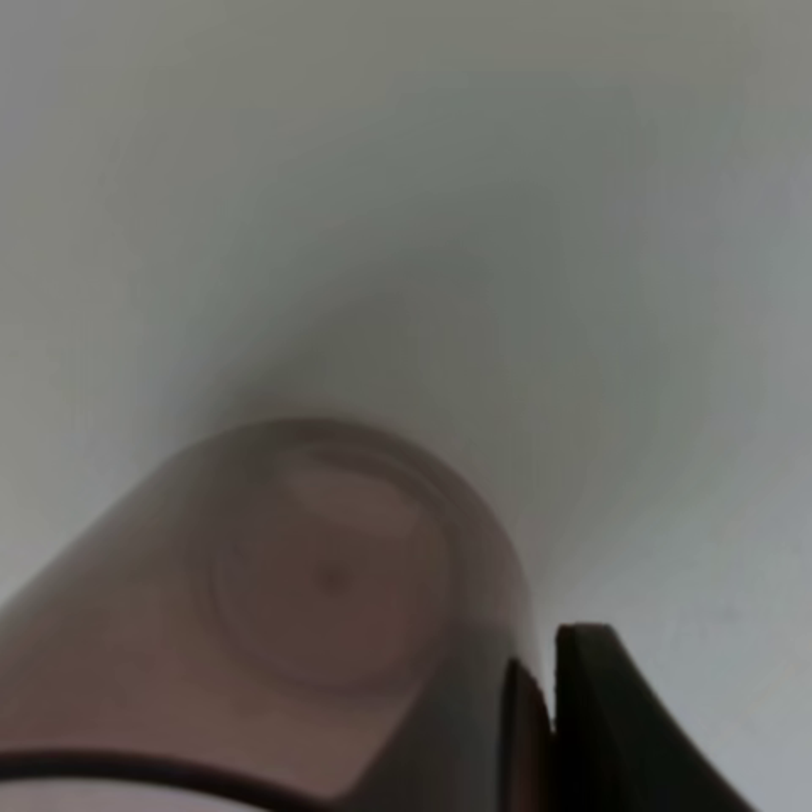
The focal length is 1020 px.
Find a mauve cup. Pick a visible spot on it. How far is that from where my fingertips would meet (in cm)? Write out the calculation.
Where the fingertips would meet: at (531, 661), depth ~ 12.4 cm
Mauve cup: at (288, 626), depth ~ 15.1 cm
Forward = object depth - fingertip depth = 15.1 - 12.4 = 2.7 cm
Right of the fingertips ~ -3.5 cm
Down from the fingertips ~ 0.1 cm
Total distance = sqrt(forward**2 + right**2 + down**2) = sqrt(2.7**2 + (-3.5)**2 + 0.1**2) = 4.4 cm
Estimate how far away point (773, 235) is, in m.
0.132
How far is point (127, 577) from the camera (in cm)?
15.0
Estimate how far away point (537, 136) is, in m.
0.131
